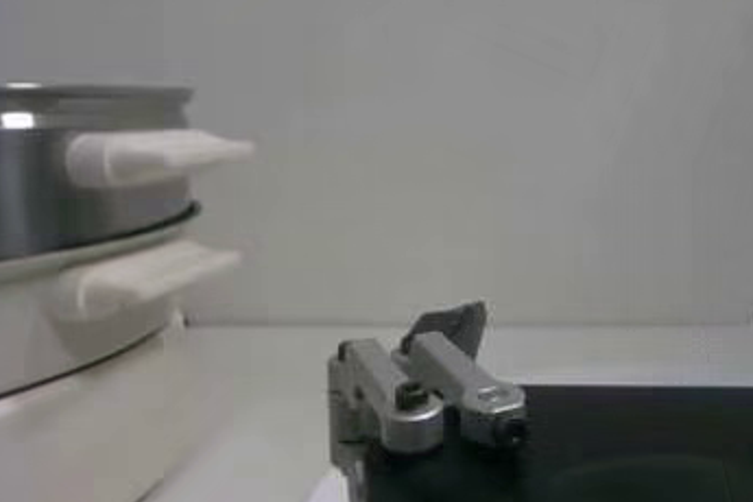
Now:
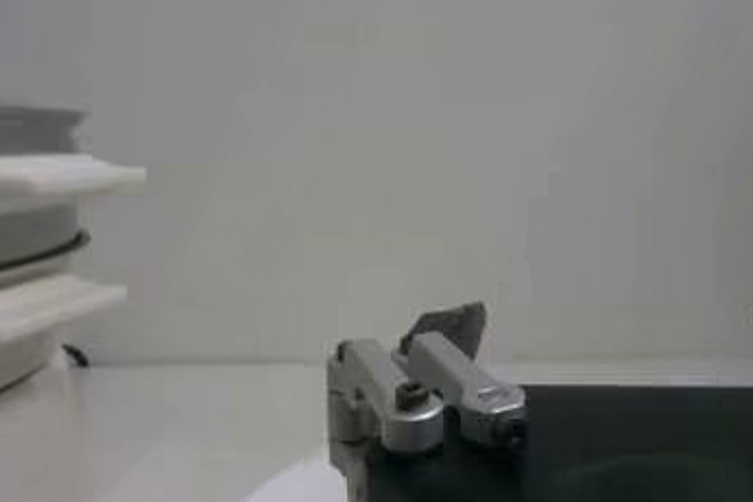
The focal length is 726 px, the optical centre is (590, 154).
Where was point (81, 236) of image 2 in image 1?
[194, 206]
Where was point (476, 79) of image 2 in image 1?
[546, 54]
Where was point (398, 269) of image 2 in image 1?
[471, 238]
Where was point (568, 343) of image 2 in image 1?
[635, 311]
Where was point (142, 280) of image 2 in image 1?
[235, 246]
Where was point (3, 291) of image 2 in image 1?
[136, 255]
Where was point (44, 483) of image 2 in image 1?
[172, 428]
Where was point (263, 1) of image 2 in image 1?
out of view
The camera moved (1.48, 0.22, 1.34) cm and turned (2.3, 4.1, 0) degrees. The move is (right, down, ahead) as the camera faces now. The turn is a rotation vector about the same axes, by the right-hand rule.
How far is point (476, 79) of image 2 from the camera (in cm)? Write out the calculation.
Match in image 1: (546, 54)
Lens distortion: small
With the camera's turn undone = (546, 54) rotated by (-2.3, -4.1, 0) degrees = (494, 83)
Shift in x = 494 - 476 = 18 px
Pixels from centre = 494 - 590 = -96 px
Depth = (focal length × move right - pixels from centre × move ahead) / shift = (726 × 1.48 - (-96) × 1.34) / 18 = (1074.48 - (-128.64)) / 18 = 1203.12 / 18 = 66.8 cm
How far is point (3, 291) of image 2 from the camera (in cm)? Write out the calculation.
Match in image 1: (136, 255)
Lens distortion: too large to triangulate
Estimated depth ≈ 31.4 cm
